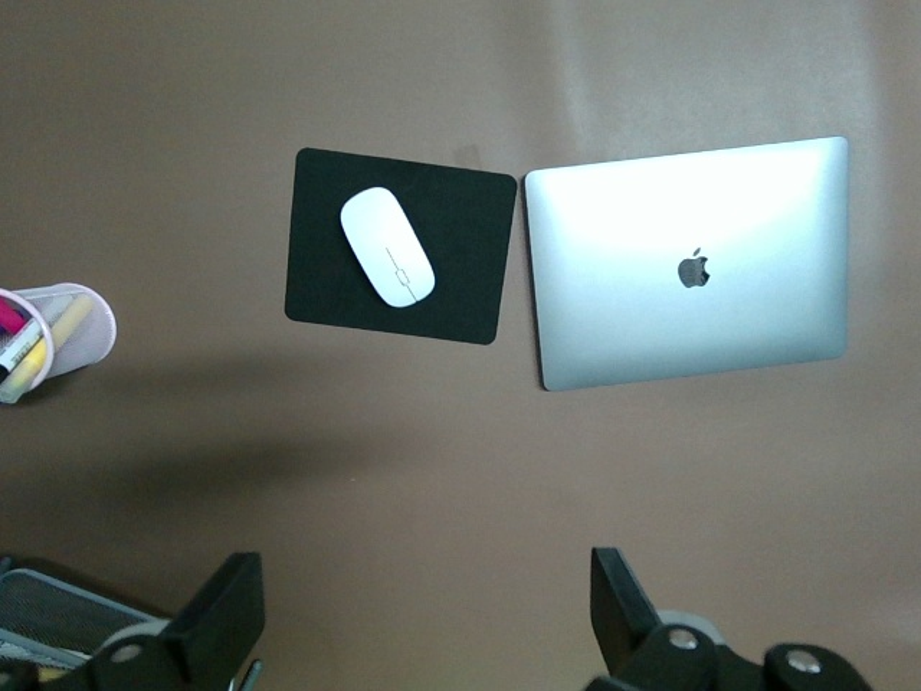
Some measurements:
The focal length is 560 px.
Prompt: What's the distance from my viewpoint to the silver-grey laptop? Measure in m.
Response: roughly 0.530 meters

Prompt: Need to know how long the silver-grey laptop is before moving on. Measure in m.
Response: roughly 0.302 meters

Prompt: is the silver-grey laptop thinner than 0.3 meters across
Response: yes

